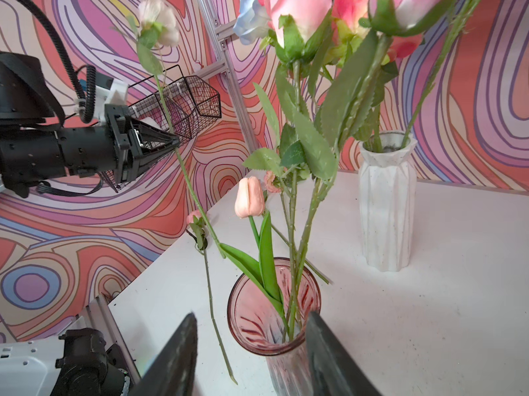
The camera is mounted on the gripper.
the pink flower @ [250, 201] how wide
Reply in plain English.

I'd put it at 3.0 centimetres.

The white vase @ [387, 172] — real length? Reply in plain English.

24.2 centimetres or so.

Say which is more distant from the camera: the white vase @ [387, 172] or the pink flower @ [250, 201]. Reply in plain English.

My answer is the white vase.

